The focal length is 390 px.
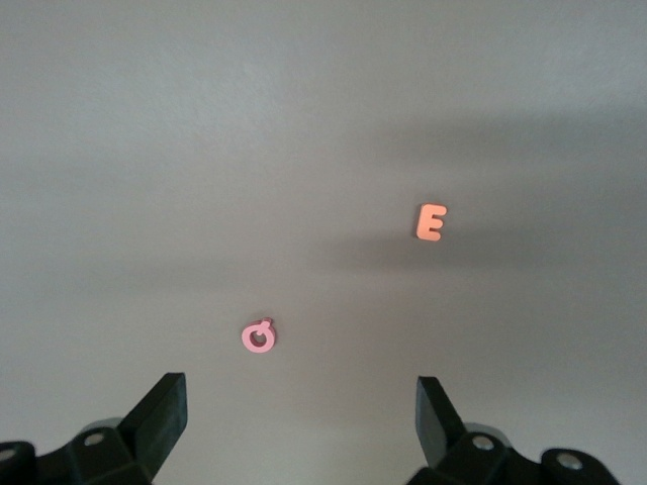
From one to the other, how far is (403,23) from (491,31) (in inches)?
2.68

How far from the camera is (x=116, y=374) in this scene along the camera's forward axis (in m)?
0.43

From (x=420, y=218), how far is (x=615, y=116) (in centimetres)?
17.4

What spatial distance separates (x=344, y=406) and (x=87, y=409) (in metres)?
0.29

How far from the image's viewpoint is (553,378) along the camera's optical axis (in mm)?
392

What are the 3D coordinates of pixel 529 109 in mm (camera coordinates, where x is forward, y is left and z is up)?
(316, -165, 112)

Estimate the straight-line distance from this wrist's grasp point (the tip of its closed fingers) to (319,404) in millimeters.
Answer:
278

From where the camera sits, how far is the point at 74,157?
1.159ft

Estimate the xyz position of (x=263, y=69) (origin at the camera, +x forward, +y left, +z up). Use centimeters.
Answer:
(32.0, 5.2, 14.6)

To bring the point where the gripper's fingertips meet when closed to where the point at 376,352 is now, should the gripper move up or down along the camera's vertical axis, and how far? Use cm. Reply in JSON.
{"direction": "down", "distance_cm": 4.4}

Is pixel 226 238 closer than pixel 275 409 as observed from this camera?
Yes

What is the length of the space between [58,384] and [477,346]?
0.46m

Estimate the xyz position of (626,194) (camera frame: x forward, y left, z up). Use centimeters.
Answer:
(33.2, -25.6, 4.5)

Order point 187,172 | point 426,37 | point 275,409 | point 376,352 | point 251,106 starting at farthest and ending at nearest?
point 275,409 > point 376,352 > point 187,172 > point 251,106 > point 426,37

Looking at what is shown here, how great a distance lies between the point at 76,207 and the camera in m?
0.37

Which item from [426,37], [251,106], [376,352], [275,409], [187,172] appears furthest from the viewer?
[275,409]

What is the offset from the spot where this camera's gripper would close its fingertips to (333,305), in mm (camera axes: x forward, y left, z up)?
(218, -17, 5)

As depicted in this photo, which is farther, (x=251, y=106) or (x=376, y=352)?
(x=376, y=352)

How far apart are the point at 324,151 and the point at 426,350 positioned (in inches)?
8.61

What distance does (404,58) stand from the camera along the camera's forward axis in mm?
310

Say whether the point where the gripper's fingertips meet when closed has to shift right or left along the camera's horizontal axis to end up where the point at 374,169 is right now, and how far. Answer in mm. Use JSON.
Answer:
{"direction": "right", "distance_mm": 52}

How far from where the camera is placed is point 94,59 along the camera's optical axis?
0.33 meters

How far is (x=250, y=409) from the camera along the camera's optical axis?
42.9 cm

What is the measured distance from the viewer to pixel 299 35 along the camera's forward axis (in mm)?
310

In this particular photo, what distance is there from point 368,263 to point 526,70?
0.670ft

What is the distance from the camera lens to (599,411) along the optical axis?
15.76 inches

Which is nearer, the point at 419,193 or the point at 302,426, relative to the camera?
the point at 419,193
